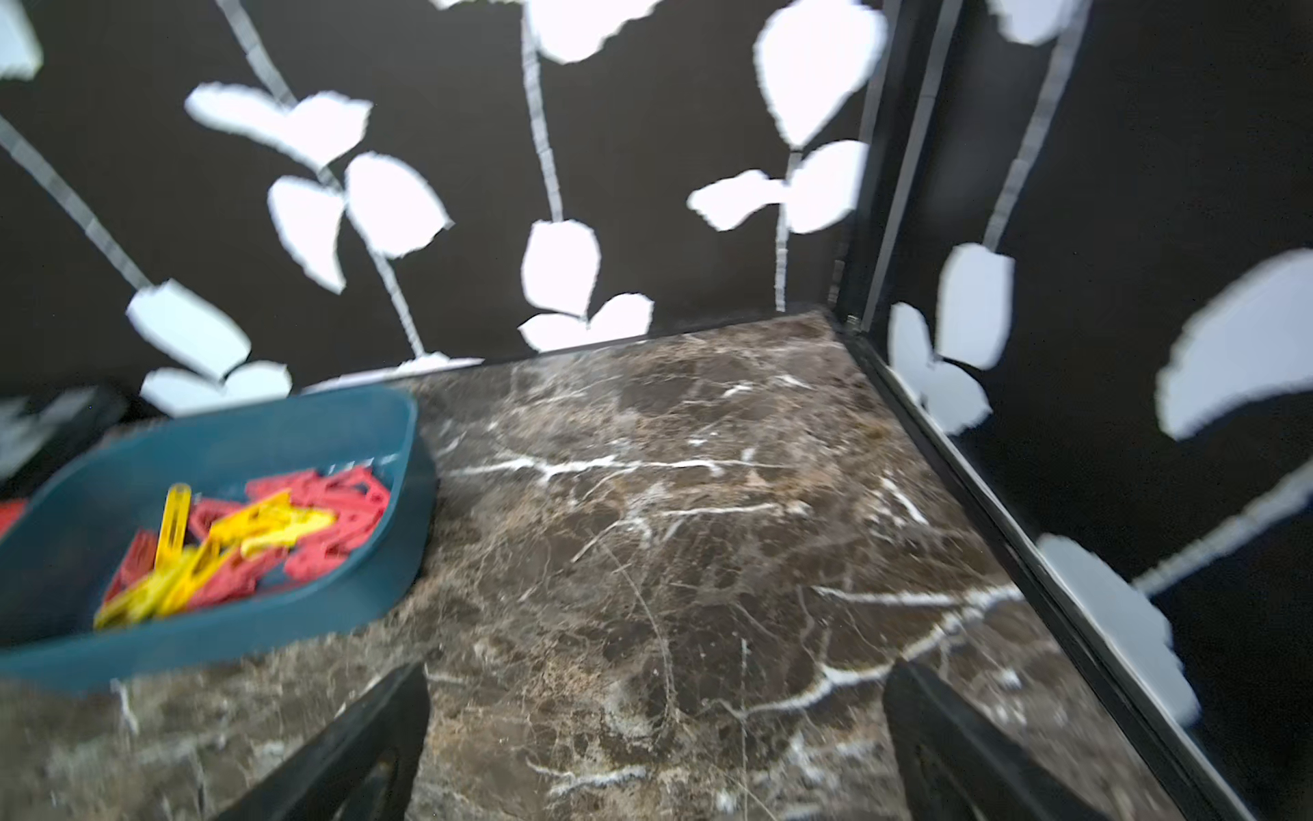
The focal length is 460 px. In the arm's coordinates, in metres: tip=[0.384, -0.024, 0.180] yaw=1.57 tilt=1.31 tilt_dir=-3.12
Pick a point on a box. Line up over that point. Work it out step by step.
Box: pixel (213, 640)
Where the gripper would land: below the picture
Gap right in the picture ≈ -0.263 m
Gap up in the picture ≈ 0.080 m
Picture right, in the arm's axes = (cos(yaw), sin(yaw)) = (cos(1.57), sin(1.57)) = (0.001, 1.000)
Picture up, in the arm's axes = (-sin(yaw), cos(yaw)) = (-1.000, 0.001)
Move = gap right * picture right + gap up * picture up = -0.263 * (0.001, 1.000) + 0.080 * (-1.000, 0.001) = (-0.080, -0.263) m
New position = tip + move = (0.384, -0.024) + (-0.080, -0.263) = (0.304, -0.287) m
Distance to move = sqrt((-0.080)^2 + (-0.263)^2) = 0.275 m
Already lined up (within 0.02 m)? 0.275 >= 0.02, so no
